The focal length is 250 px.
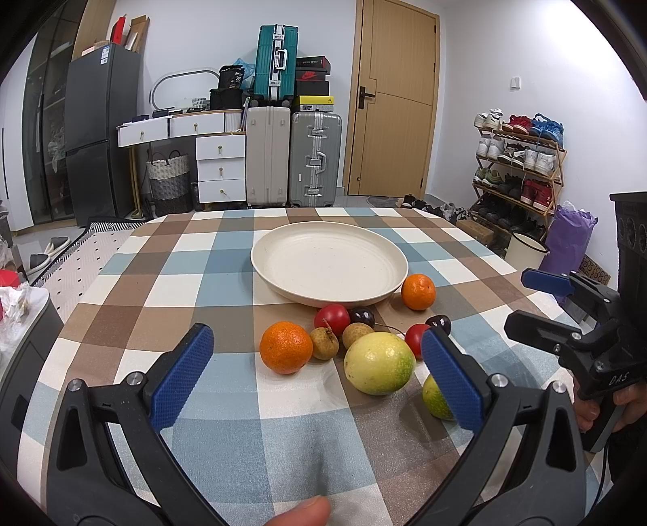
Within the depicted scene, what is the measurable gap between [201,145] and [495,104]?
257.5cm

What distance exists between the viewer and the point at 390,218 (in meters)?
0.603

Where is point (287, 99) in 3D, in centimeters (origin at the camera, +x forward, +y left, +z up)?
(168.0, 23.0, 121.3)

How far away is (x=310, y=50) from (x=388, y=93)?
3.040 ft

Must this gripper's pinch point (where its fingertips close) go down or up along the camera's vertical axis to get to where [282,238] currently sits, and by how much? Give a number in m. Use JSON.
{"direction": "up", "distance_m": 0.060}

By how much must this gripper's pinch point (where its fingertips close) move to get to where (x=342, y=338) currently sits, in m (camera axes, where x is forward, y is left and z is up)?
(0.106, -0.026, -0.050)

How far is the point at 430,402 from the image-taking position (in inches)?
6.37

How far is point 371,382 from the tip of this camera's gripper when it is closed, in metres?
0.089

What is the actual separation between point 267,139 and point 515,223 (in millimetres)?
1988

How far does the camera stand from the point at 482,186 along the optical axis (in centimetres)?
166.0

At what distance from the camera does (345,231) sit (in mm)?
451

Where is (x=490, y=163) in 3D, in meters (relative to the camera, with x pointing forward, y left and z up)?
(1.645, -1.494, 0.774)

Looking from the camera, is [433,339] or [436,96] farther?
[436,96]

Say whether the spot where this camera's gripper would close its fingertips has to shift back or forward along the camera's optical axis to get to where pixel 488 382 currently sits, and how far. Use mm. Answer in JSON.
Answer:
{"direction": "back", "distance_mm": 73}

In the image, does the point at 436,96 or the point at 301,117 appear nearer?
the point at 301,117

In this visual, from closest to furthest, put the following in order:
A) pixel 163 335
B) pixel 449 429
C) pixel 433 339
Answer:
pixel 433 339
pixel 449 429
pixel 163 335

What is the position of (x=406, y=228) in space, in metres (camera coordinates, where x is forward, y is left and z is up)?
(0.551, -0.209, 0.058)

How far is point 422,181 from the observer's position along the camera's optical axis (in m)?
2.750

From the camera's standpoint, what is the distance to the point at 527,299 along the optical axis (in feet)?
1.025

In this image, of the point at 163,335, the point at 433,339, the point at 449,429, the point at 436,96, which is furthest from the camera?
the point at 436,96

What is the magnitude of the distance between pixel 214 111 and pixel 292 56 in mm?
747

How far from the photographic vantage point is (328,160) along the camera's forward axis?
1791 millimetres

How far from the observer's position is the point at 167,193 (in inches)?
69.35

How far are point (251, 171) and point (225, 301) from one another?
1.720 meters

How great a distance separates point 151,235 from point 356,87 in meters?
2.435

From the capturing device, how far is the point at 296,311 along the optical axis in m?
0.291
